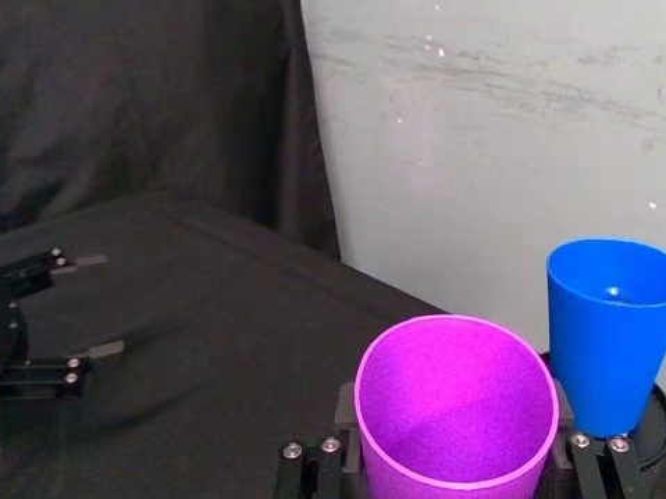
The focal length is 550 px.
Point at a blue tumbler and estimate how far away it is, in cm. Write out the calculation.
Pixel: (608, 355)
Edge pixels: (549, 312), (663, 357)
Size in pixels = sqrt((663 - 549)**2 + (357 - 312)**2) = 123 px
True size ~ 5.2 cm
Distance = focal length * true size / size in pixels = 550 * 5.2 / 123 = 23.3 cm
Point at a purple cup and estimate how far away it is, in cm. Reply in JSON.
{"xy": [456, 399], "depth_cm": 17.0}
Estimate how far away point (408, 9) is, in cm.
78.0
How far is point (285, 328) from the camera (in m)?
0.503
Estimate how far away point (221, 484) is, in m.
0.353
